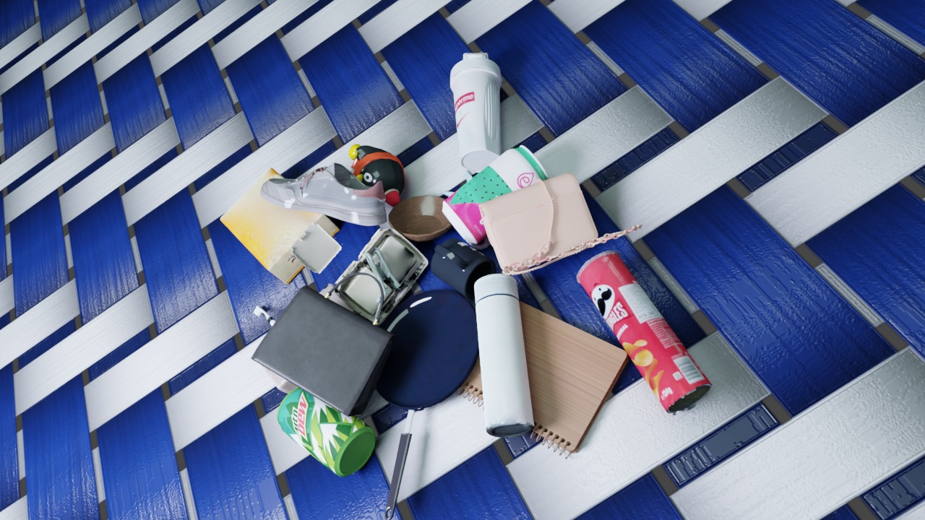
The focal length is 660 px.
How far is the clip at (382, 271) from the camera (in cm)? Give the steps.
Opposite edges: (371, 252), (394, 290)
Real size across the view ~ 7.1 cm
Size in the image = sqrt((394 - 371)**2 + (290 - 252)**2) = 44 px
Distance = focal length * real size / size in the image = 660 * 7.1 / 44 = 106.5 cm
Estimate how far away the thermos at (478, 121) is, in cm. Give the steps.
Opposite edges: (475, 52), (475, 173)
Real size across the view ~ 21.7 cm
Size in the image = 173 - 52 = 121 px
Distance = focal length * real size / size in the image = 660 * 21.7 / 121 = 118.4 cm
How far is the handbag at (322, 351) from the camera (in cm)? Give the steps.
Opposite edges: (268, 318), (378, 379)
Real size across the view ~ 19.3 cm
Size in the image = sqrt((378 - 268)**2 + (379 - 318)**2) = 126 px
Distance = focal length * real size / size in the image = 660 * 19.3 / 126 = 101.1 cm
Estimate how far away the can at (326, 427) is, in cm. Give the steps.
Opposite edges: (283, 398), (367, 461)
Real size across the view ~ 16.0 cm
Size in the image = sqrt((367 - 283)**2 + (461 - 398)**2) = 105 px
Distance = focal length * real size / size in the image = 660 * 16.0 / 105 = 100.6 cm
